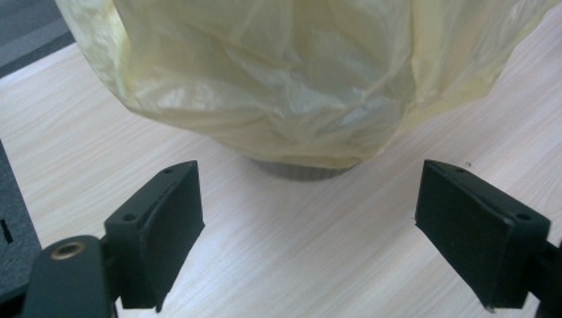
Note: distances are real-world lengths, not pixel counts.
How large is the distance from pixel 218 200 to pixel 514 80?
15.12 inches

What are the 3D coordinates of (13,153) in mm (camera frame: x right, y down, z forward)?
(-311, -7, 332)

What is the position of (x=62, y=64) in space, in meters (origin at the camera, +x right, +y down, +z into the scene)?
(-0.293, -0.127, 0.383)

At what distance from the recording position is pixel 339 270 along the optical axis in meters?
0.272

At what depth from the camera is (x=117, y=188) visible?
31.2cm

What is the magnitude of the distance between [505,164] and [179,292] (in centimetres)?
36.1

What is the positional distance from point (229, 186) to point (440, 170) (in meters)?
0.245

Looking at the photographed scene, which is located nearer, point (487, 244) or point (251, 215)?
point (487, 244)

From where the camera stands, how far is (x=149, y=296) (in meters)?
0.069

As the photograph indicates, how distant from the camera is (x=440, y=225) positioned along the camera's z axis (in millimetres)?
88

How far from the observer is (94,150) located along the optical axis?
1.083 feet

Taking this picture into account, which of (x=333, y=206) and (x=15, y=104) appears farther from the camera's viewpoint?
(x=15, y=104)

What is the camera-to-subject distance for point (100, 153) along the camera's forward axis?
0.329 m

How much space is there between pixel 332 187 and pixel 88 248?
26.0 cm

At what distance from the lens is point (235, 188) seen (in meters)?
0.307

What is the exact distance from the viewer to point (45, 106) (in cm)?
35.6

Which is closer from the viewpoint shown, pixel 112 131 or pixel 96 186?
pixel 96 186
